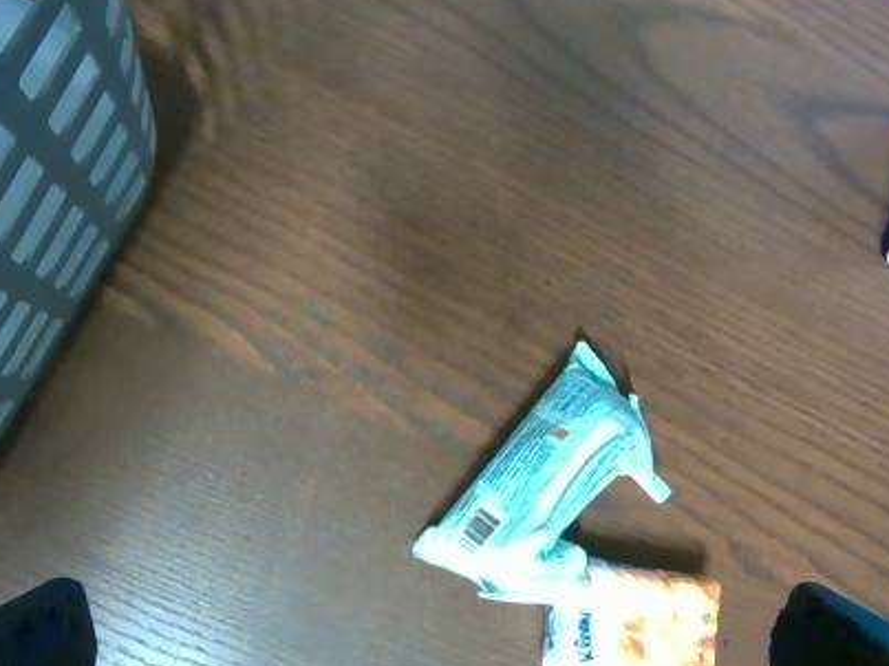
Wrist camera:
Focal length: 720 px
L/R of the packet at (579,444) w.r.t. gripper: Right
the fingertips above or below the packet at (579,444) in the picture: Below
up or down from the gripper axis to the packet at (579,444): Down
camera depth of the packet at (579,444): 31 centimetres
